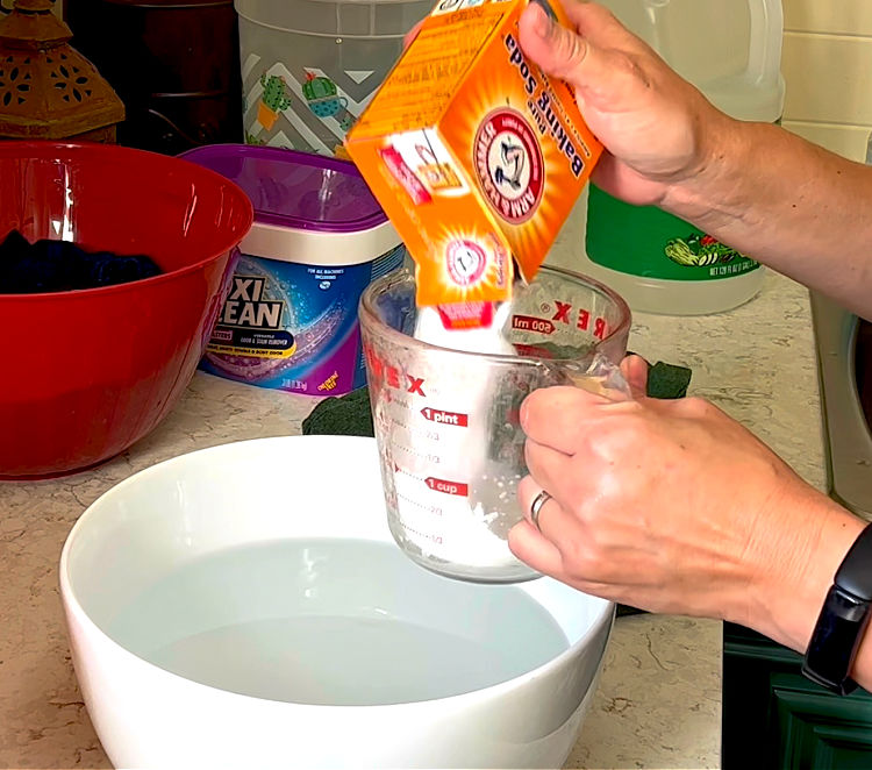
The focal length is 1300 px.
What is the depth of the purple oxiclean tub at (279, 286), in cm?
109.2
